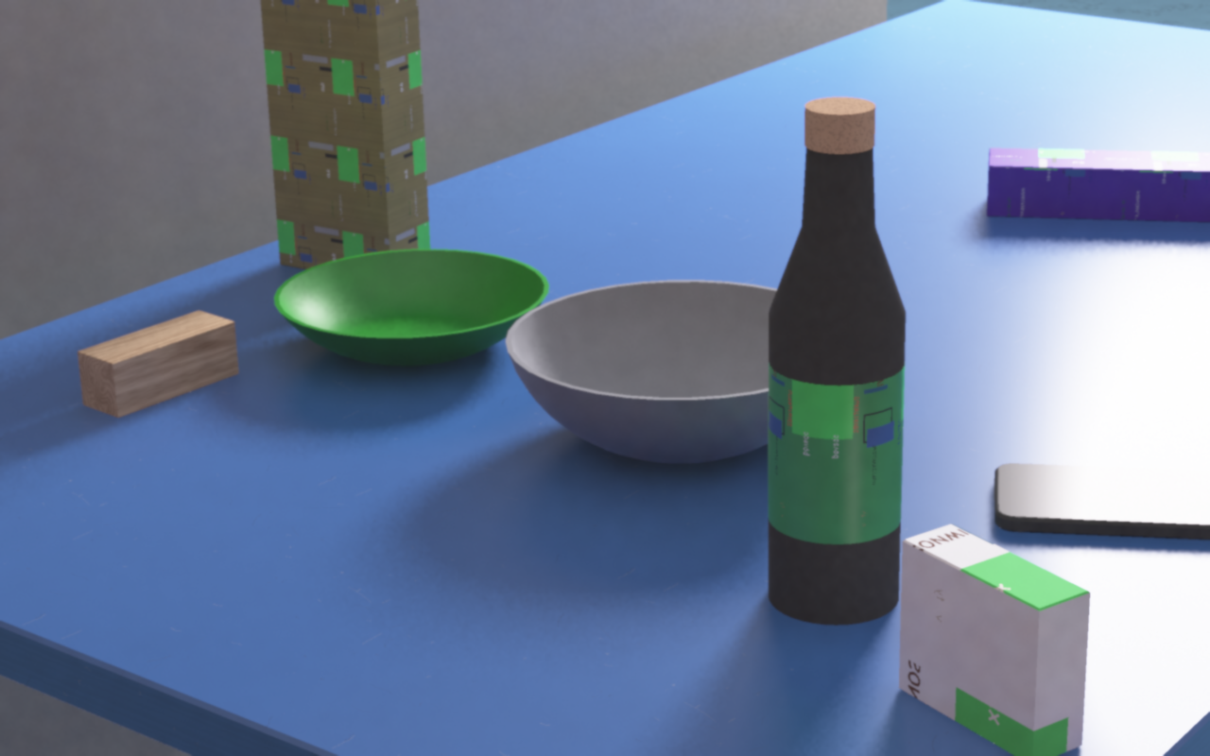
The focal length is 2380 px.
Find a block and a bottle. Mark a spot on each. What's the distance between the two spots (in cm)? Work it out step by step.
Block: pixel (158, 363), depth ≈ 133.4 cm
Bottle: pixel (836, 388), depth ≈ 102.6 cm
Gap across the image ≈ 34.9 cm
Depth gap = 133.4 − 102.6 = 30.8 cm
Straight-line distance = √(gap across the image² + depth gap²) = √(34.9² + 30.8²) = 46.5 cm
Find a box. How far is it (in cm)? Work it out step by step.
Location: (993, 642)
Edge pixels: (986, 739), (997, 546)
Apparent size = √((997 − 986)² + (739 − 546)²) = 193 px
Physical size ≈ 7.8 cm
Distance from the camera = focal length × physical size ÷ apparent size = 2380 × 7.8 ÷ 193 = 96.2 cm
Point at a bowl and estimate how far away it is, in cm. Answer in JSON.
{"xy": [411, 303], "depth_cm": 146.8}
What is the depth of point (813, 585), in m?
1.062
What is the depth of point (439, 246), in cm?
160.0
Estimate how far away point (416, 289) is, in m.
1.475
